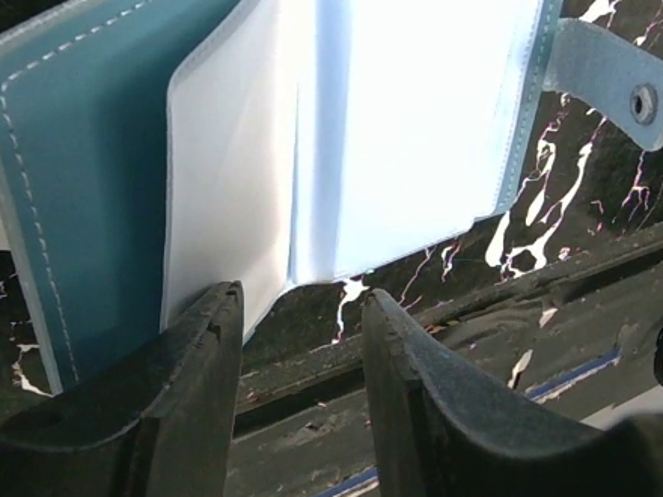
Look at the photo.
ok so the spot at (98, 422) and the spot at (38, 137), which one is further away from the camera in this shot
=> The spot at (38, 137).
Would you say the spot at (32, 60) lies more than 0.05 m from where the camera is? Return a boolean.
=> True
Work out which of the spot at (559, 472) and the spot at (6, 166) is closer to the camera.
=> The spot at (559, 472).
